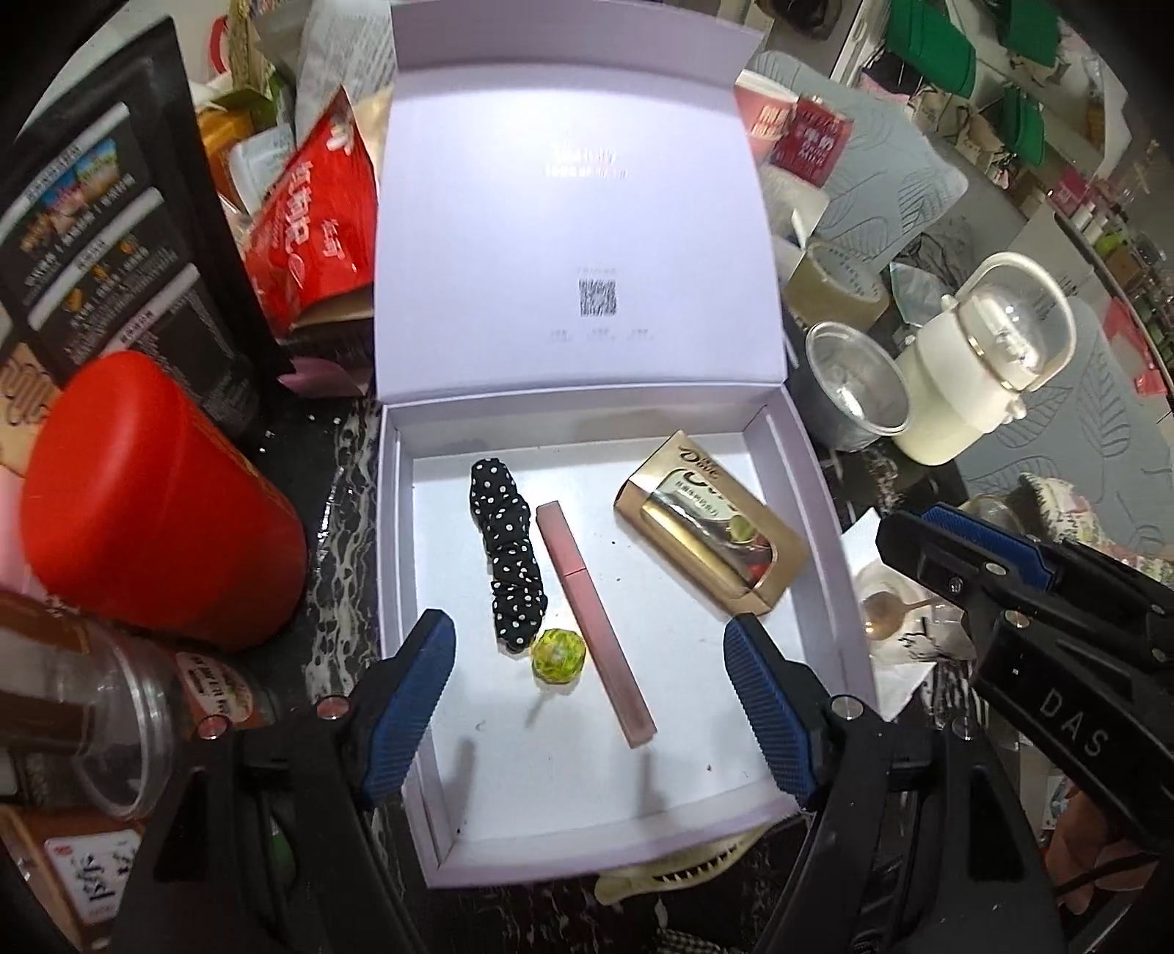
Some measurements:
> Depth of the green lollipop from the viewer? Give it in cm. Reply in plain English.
Roughly 19.7 centimeters from the viewpoint.
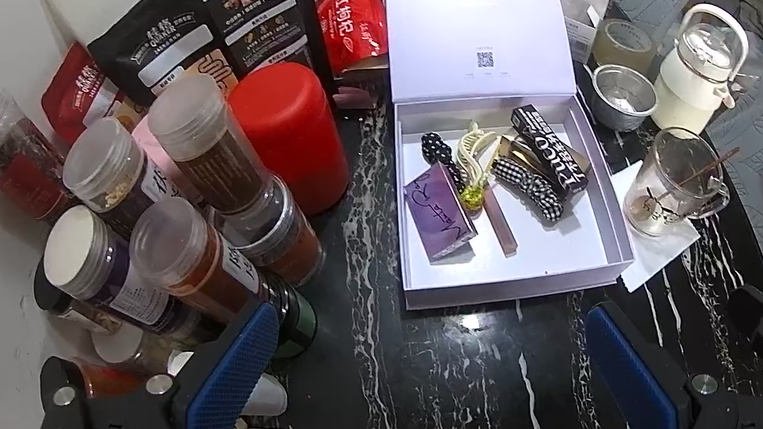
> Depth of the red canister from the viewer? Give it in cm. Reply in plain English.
Roughly 31.8 centimeters from the viewpoint.
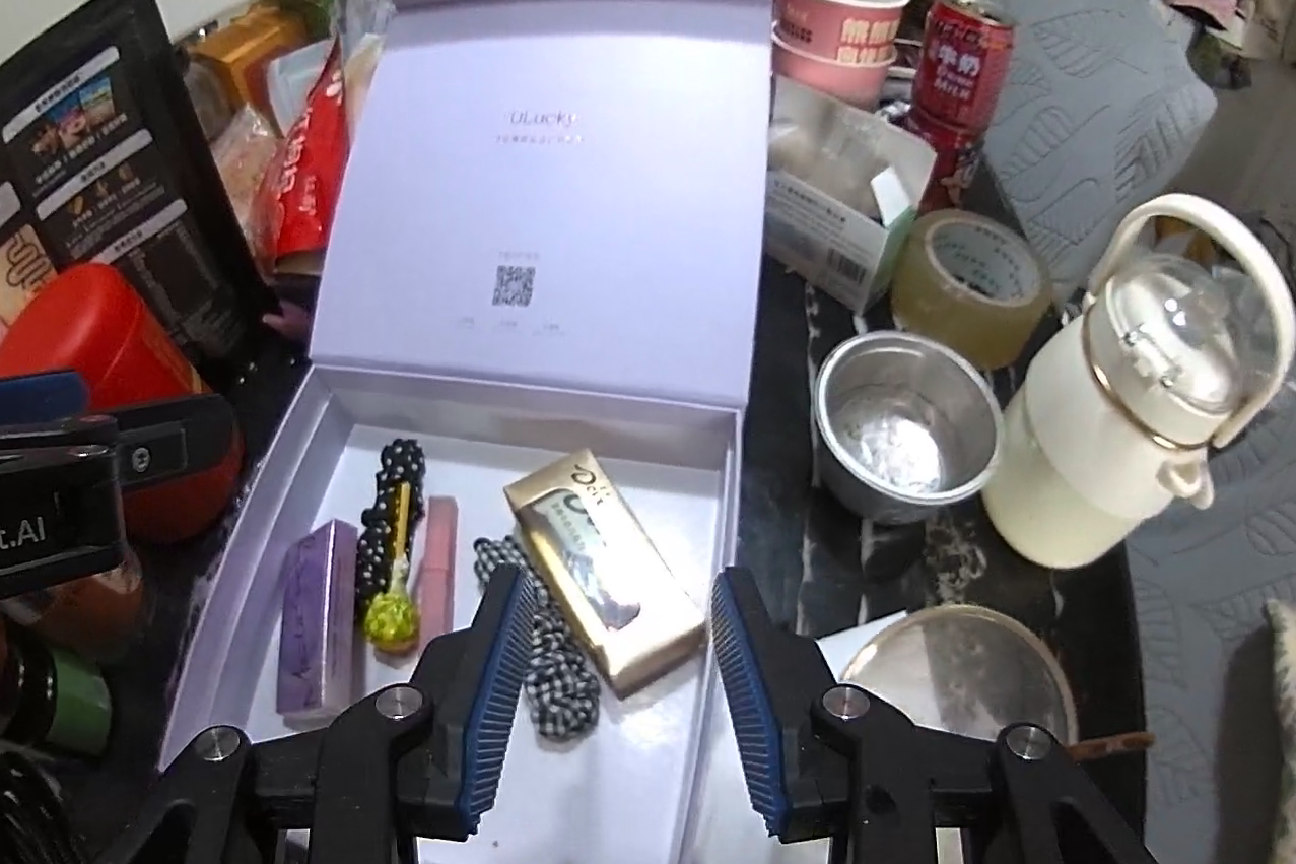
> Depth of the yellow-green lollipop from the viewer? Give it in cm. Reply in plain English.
Roughly 25.3 centimeters from the viewpoint.
